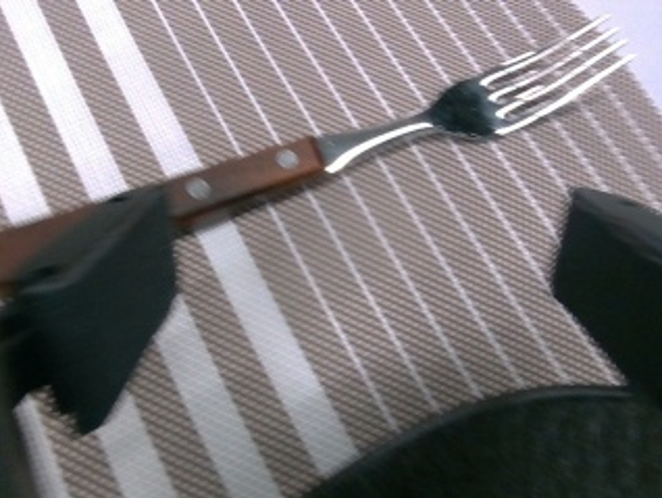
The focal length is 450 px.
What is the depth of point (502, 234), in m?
0.14
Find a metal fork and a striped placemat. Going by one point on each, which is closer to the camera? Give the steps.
Metal fork: at (498, 101), depth ≈ 15.6 cm
Striped placemat: at (367, 313), depth ≈ 13.0 cm
Comparison: 13.0 < 15.6
Closer to the camera: striped placemat
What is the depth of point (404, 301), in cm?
13.3
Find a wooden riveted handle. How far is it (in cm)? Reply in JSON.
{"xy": [217, 190], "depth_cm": 12.5}
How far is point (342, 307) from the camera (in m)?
0.13
